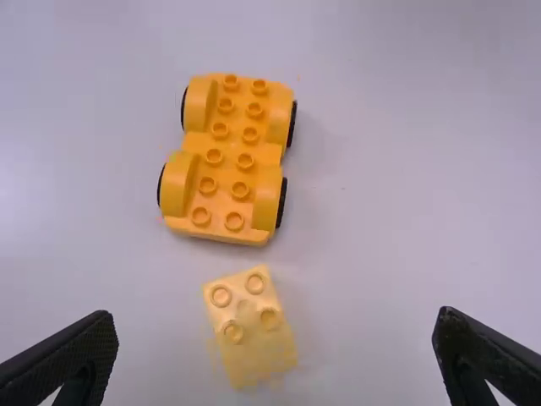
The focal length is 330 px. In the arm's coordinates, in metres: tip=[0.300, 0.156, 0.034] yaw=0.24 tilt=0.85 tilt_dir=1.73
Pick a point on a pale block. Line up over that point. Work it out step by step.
Pale block: pixel (248, 326)
Where the gripper would land: (262, 334)
Gap right in the picture: about -0.008 m
Gap up in the picture: about 0.003 m
Picture right, in the arm's axes = (cos(yaw), sin(yaw)) = (cos(0.24), sin(0.24)) = (0.971, 0.238)
Picture up, in the arm's axes = (-sin(yaw), cos(yaw)) = (-0.238, 0.971)
Move = gap right * picture right + gap up * picture up = -0.008 * (0.971, 0.238) + 0.003 * (-0.238, 0.971) = (-0.008, 0.001) m
Goal = tip + move = (0.300, 0.156) + (-0.008, 0.001) = (0.292, 0.157) m
Length of the move = sqrt((-0.008)^2 + 0.001^2) = 0.008 m
Lined up to begin with (within 0.02 m)? 0.008 < 0.02, so yes
